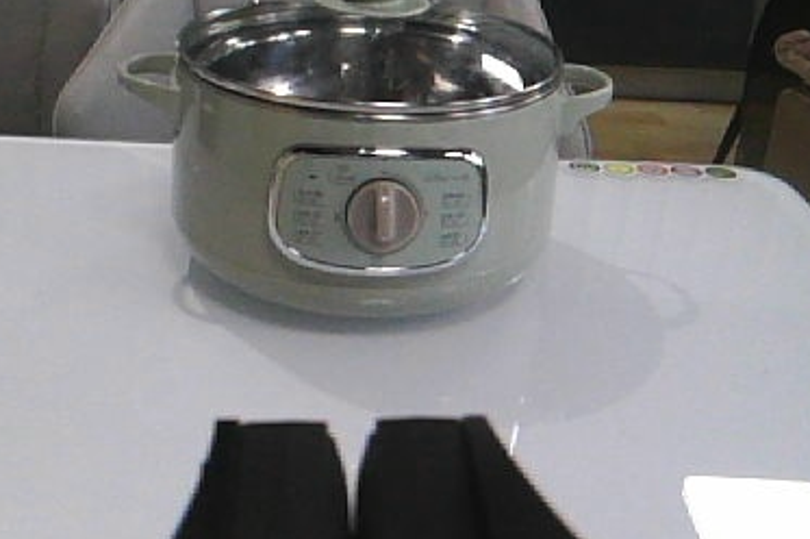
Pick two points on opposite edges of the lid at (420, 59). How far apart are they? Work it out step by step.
Real span ≈ 22.6 cm
Opposite edges: (185, 59), (559, 59)
Span in pixels = 559 - 185 = 374 px
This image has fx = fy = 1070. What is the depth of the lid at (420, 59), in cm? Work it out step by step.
Distance from the camera = focal length · real span / span in pixels = 1070 · 22.6 / 374 = 64.7 cm
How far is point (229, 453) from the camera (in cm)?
11.1
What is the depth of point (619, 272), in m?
0.721
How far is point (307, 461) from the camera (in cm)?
11.1
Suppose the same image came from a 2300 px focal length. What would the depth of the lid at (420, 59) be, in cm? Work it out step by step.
Distance from the camera = focal length · real span / span in pixels = 2300 · 22.6 / 374 = 139.0 cm
